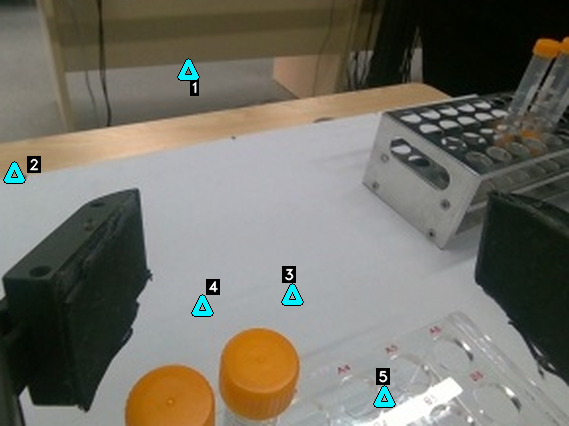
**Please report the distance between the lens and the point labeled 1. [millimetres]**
2458

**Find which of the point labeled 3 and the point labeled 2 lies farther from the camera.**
point labeled 2

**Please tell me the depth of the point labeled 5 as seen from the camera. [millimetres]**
163

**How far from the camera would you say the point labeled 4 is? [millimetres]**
271

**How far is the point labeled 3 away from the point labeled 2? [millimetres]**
291

